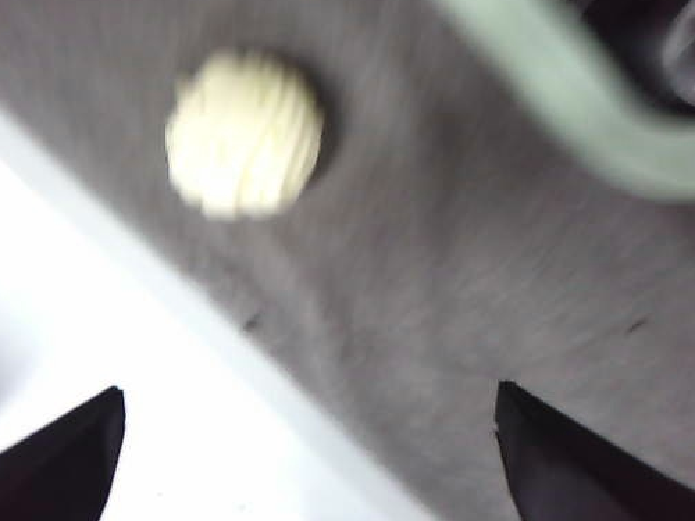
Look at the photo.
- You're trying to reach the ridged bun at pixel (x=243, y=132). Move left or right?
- Left.
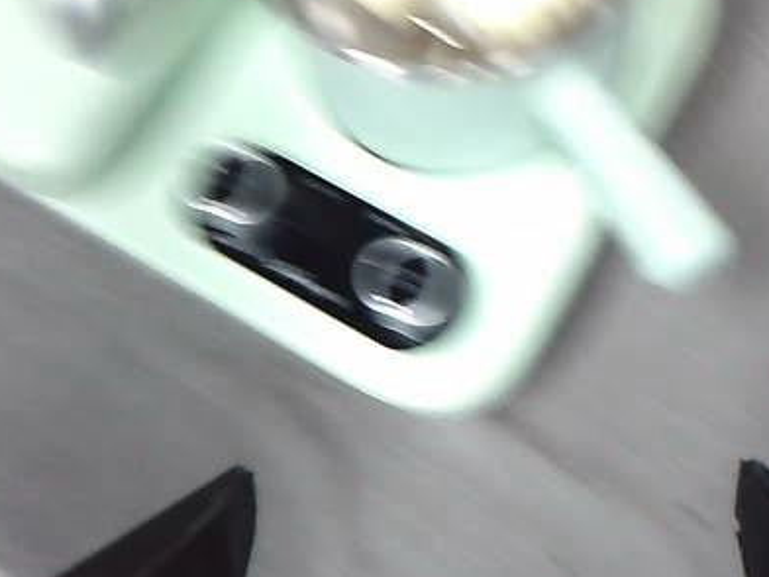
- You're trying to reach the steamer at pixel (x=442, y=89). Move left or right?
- Left.
